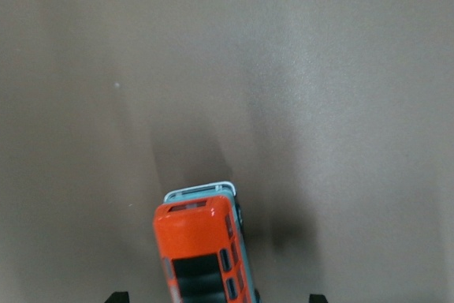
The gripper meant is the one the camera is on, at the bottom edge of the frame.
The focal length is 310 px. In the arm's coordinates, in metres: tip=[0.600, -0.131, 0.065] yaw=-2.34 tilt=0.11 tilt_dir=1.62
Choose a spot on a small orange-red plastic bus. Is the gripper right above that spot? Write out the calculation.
Small orange-red plastic bus: at (197, 222)
Spot straight below the gripper: (223, 295)
Error right in the picture ≈ -0.013 m
Error up in the picture ≈ 0.042 m
Picture right, in the arm's axes = (cos(yaw), sin(yaw)) = (cos(-2.34), sin(-2.34)) = (-0.696, -0.718)
Picture up, in the arm's axes = (-sin(yaw), cos(yaw)) = (0.718, -0.696)
Move = error right · picture right + error up · picture up = -0.013 · (-0.696, -0.718) + 0.042 · (0.718, -0.696) = (0.039, -0.020) m
Target = tip + move = (0.600, -0.131) + (0.039, -0.020) = (0.639, -0.151) m
Distance to move = √(0.039² + (-0.020)²) = 0.044 m
Lined up (within 0.02 m)? 0.044 ≥ 0.02, so no
